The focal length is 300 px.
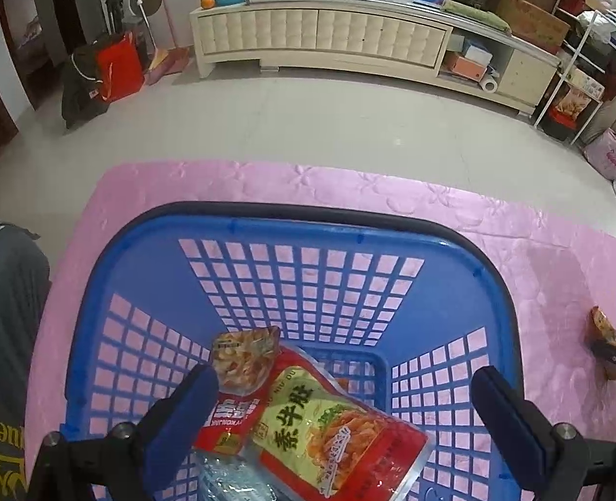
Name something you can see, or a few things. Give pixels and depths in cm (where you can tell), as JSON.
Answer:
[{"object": "smaller red pack", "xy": [240, 366], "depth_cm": 18.5}, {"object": "long cream cabinet", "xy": [323, 34], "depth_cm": 105.3}, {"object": "red-and-green pouch", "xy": [338, 444], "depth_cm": 12.2}, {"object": "tiled floor", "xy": [338, 117], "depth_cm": 105.7}, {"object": "clear bluish wrapper", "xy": [235, 488]}, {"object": "blue basket", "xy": [288, 254], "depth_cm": 14.0}]

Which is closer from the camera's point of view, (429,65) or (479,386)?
(479,386)

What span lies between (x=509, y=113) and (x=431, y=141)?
68.2cm

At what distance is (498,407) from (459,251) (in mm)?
66

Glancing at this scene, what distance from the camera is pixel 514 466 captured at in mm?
53

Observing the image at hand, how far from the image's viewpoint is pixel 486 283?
4.24 inches

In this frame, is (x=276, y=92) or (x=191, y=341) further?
(x=276, y=92)

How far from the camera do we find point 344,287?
14.9cm

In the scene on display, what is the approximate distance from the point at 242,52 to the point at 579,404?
1.57 m

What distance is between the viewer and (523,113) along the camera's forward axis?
1.16 metres

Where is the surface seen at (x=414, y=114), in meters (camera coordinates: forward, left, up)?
(1.089, -0.418, 0.573)

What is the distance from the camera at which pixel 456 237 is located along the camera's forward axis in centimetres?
11.4

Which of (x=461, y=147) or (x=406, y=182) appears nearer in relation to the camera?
(x=406, y=182)

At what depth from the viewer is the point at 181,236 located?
5.06 inches

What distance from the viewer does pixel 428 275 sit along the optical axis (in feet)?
0.42

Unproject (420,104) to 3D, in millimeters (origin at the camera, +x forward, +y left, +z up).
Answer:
(1128, -466, 646)

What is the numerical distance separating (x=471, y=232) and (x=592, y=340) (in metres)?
0.19

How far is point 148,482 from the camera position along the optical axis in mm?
50
